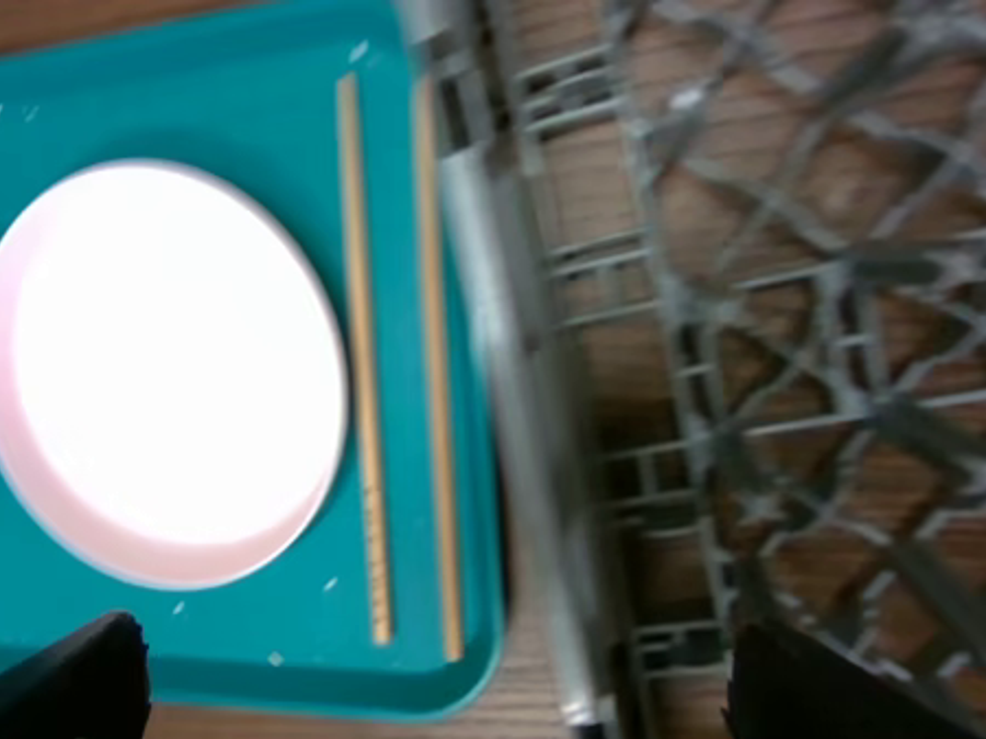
**Should the gripper move down or up in the image to line up with the dish rack at (796,207)?**
Up.

**Which lateral direction should the end effector move to get clear of the dish rack at (796,207)?**
Left.

